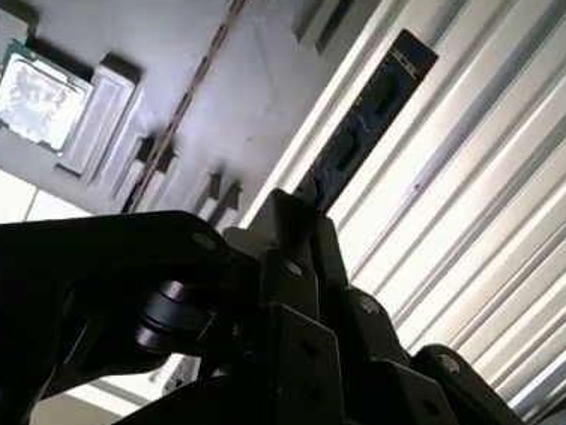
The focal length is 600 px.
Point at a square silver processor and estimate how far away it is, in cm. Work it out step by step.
Location: (38, 98)
Opposite edges: (18, 134), (53, 63)
Size in pixels = √((53 − 18)² + (134 − 63)²) = 79 px
True size ≈ 3.5 cm
Depth = focal length × true size / size in pixels = 600 × 3.5 / 79 = 26.6 cm
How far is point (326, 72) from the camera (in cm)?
25.6
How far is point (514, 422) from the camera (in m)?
0.107
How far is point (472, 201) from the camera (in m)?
0.295
